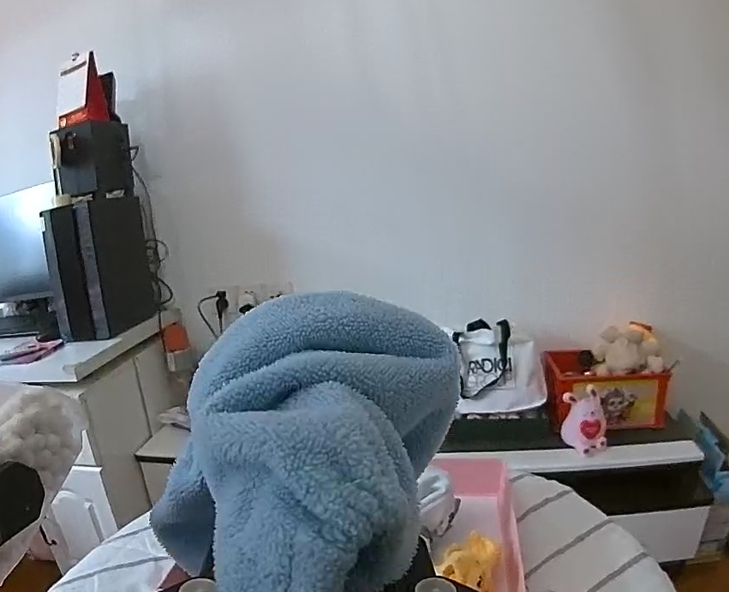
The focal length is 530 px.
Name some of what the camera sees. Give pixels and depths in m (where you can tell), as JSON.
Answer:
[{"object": "pink tray", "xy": [495, 491]}, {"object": "fluffy light-blue fleece cloth", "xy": [311, 457], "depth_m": 0.069}]

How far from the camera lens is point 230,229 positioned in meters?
1.513

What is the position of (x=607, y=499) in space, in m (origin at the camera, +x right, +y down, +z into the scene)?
(0.623, 0.488, 1.156)

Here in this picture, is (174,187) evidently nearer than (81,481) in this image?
No

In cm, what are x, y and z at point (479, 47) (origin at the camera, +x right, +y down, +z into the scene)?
(33.0, -69.9, 134.5)

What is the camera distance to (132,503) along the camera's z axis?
1.222 metres

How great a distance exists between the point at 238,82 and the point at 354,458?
5.089 ft

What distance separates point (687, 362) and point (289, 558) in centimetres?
171.3

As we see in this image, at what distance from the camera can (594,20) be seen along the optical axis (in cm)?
128.9

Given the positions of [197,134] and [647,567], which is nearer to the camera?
[647,567]

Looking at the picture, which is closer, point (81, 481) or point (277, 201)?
point (81, 481)

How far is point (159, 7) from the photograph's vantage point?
1.414 metres

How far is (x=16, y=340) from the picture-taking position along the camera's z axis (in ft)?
4.467

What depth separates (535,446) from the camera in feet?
4.108

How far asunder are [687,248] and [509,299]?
0.591m

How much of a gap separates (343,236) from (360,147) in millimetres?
256

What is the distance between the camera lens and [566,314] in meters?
1.449

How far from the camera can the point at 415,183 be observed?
143.2 cm
